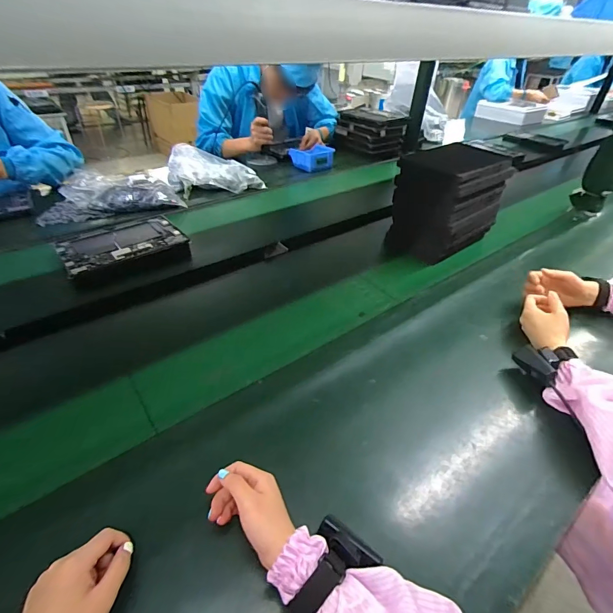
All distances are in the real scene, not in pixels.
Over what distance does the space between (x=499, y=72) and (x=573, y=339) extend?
1.943 metres

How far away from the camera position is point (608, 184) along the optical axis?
3.208ft

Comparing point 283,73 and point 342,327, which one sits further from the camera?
point 283,73

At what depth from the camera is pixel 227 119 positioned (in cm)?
128.3

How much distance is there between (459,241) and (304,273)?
1.226ft

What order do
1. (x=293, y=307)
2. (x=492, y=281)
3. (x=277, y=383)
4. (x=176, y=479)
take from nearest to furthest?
(x=176, y=479) → (x=277, y=383) → (x=293, y=307) → (x=492, y=281)

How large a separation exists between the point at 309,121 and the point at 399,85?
0.421 metres

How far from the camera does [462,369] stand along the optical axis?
2.009 ft

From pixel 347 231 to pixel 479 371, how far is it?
1.598 feet

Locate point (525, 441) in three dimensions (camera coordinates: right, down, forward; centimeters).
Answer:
(31.3, 19.3, 51.6)

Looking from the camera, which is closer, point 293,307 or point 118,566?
point 118,566

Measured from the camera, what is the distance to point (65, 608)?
30.1 cm

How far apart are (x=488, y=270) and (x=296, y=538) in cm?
69.6

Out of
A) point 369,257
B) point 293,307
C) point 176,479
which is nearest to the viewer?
point 176,479

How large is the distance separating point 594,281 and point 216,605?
81.9 centimetres

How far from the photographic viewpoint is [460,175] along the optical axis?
0.722 metres

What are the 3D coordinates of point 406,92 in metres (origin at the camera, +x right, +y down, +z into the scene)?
(0.431, -0.920, 1.552)

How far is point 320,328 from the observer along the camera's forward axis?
64.3 cm

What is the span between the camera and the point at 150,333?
2.186 ft

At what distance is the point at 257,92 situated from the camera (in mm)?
1148

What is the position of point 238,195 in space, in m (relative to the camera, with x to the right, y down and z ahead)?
(-0.212, -0.346, 1.127)

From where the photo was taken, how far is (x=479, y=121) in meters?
2.086

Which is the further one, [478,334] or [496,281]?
[496,281]
